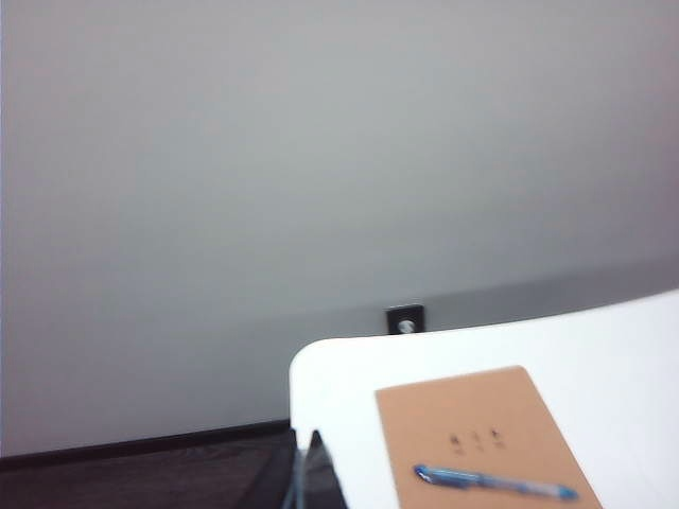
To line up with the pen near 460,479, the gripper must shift right.
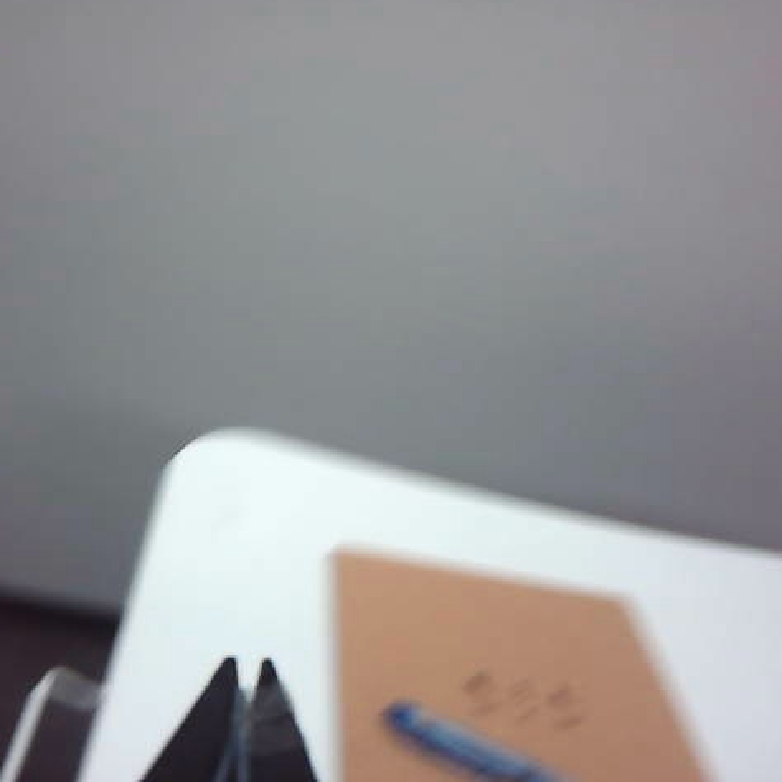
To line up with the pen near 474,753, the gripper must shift right.
